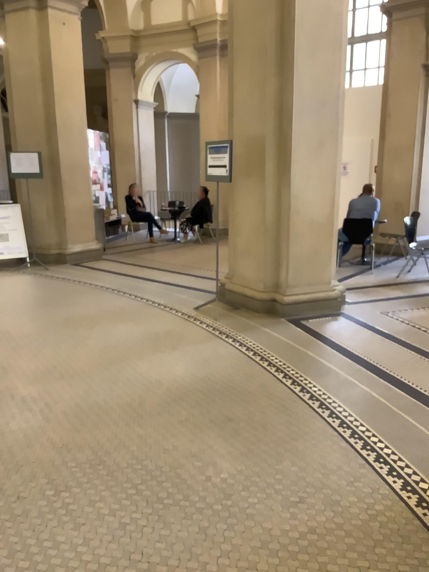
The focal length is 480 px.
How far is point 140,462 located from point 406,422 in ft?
5.35

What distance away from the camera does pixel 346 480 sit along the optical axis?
2426 millimetres

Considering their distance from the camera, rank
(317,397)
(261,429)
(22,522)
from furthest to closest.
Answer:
(317,397), (261,429), (22,522)

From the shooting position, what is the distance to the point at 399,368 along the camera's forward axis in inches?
147

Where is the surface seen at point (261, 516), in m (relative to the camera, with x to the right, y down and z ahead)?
(0.21, 1.06, 2.19)

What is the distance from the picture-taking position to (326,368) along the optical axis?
376 cm

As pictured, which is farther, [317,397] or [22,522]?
[317,397]

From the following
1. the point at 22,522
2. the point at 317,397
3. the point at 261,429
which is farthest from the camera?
the point at 317,397

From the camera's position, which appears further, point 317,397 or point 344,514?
point 317,397

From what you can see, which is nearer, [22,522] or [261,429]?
[22,522]

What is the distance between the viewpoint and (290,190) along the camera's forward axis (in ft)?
15.9

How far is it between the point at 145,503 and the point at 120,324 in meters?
2.69

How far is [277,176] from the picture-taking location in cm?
497

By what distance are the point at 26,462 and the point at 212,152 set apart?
11.2ft

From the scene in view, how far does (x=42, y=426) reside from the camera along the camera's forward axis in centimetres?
295

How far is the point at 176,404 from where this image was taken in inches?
127

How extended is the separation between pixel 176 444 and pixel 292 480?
2.28ft

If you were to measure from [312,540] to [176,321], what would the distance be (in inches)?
120

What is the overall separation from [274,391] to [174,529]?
57.8 inches

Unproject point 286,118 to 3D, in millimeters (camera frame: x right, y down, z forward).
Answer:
(707, -1662, 4812)

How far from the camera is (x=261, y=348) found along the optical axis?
420 centimetres

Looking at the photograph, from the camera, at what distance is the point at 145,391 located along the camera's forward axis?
3416 mm

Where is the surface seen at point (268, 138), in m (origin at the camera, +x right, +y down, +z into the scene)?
(0.55, -1.51, 4.97)
